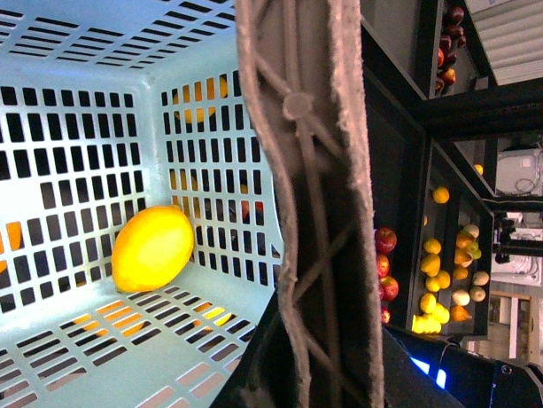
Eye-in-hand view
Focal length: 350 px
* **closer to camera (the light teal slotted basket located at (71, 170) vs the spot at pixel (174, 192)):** the light teal slotted basket located at (71, 170)
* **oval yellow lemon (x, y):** (153, 247)
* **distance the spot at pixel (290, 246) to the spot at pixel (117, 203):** 290 millimeters
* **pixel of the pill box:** not found
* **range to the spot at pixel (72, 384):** 231 millimeters
